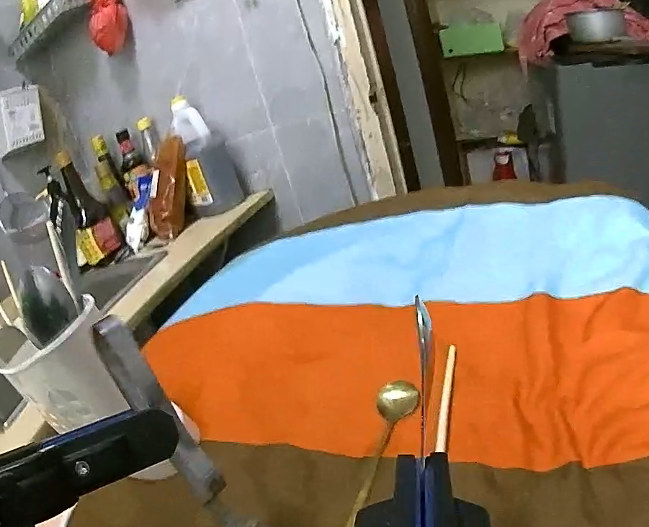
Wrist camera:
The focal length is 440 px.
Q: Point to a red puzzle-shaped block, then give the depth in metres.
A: not in frame
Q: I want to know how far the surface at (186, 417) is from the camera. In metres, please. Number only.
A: 0.31
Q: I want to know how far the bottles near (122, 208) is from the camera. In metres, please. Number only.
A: 0.92
